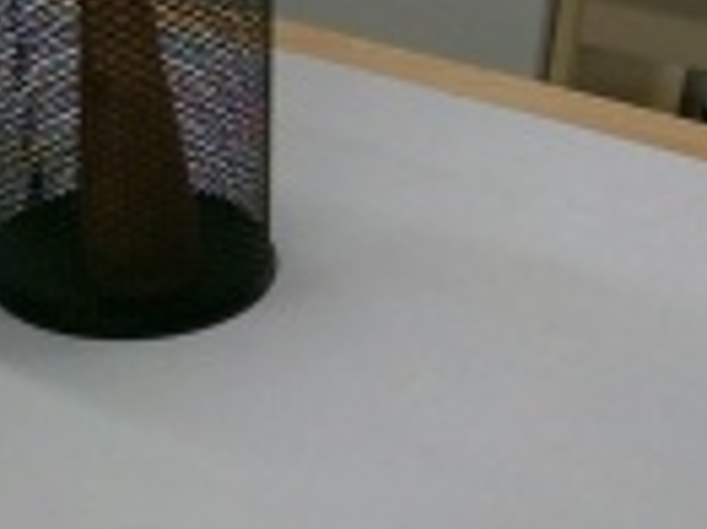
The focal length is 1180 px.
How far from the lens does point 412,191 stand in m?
0.402

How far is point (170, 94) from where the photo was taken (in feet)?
0.941

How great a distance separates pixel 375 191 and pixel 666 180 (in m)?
0.107

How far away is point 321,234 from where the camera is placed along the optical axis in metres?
0.370

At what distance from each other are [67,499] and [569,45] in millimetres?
1385

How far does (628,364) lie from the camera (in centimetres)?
31.2

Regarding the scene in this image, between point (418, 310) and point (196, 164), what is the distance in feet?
0.250

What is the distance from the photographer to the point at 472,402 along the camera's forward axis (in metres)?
0.292

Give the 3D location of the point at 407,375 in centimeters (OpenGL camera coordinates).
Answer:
(1.4, -2.9, -30.2)

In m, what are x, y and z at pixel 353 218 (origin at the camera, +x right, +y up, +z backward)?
(0.000, 0.014, -0.380)

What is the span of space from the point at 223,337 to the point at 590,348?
99 mm

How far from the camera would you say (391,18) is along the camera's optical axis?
5.364 feet

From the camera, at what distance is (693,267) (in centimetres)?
36.5

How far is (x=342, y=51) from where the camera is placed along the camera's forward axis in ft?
1.875

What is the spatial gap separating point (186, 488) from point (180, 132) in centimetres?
9.0

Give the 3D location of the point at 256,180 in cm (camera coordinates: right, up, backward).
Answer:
(-2.6, 2.2, -31.7)

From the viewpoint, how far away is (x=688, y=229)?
0.389 metres

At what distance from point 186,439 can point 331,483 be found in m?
0.037
